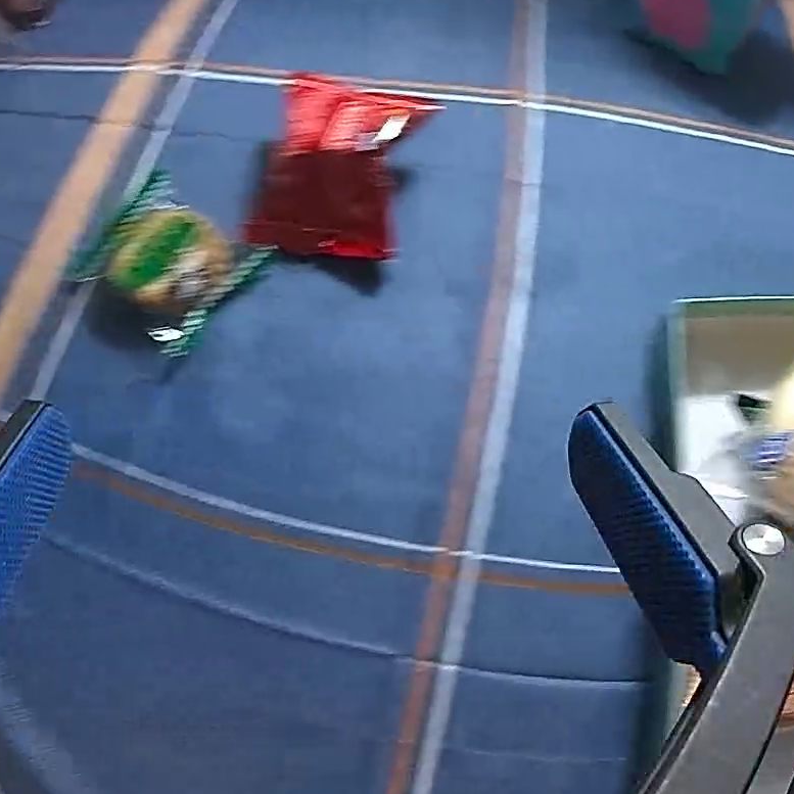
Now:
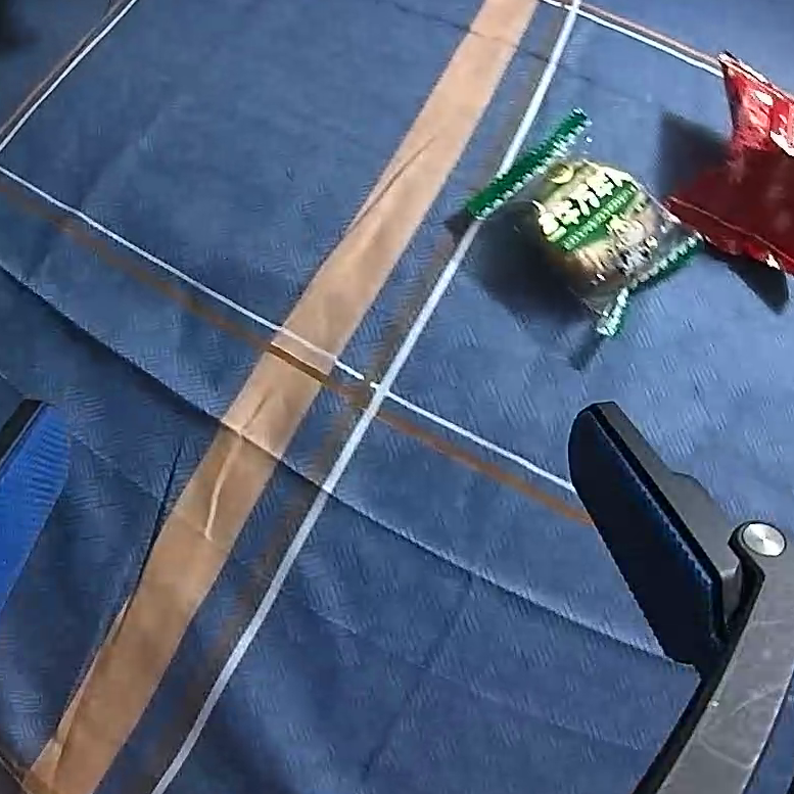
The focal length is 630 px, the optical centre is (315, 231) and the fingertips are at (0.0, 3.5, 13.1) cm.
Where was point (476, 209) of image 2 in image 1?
[83, 271]
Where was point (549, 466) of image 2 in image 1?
[151, 468]
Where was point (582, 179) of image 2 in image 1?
[150, 227]
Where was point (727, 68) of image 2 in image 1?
[293, 86]
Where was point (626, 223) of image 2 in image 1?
[189, 254]
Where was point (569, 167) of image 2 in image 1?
[140, 219]
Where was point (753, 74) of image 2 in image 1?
[333, 80]
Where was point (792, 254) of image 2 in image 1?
[375, 240]
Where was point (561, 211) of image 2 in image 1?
[133, 258]
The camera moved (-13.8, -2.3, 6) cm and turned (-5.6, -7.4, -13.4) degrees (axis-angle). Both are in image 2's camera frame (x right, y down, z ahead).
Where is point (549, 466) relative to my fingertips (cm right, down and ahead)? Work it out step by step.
Match in image 1: (151, 468)
Lens distortion: too large to triangulate
Depth by eye ≈ 19.9 cm
Right of the camera ≈ 8.2 cm
Down from the camera ≈ 8.2 cm
From the fingertips = (right, down, depth) - fingertips = (8.2, 8.2, 19.9) - (0.0, 3.5, 13.1) = (8.2, 4.7, 6.8) cm
Between the fingers? no
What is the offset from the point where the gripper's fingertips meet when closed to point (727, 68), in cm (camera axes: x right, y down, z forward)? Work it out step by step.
Match in image 1: (293, 86)
Lens distortion: too large to triangulate
Depth by eye ≈ 23.2 cm
Right of the camera ≈ 18.5 cm
Down from the camera ≈ -7.3 cm
From the fingertips = (right, down, depth) - fingertips = (18.5, -7.3, 23.2) - (0.0, 3.5, 13.1) = (18.5, -10.8, 10.1) cm
Between the fingers? no
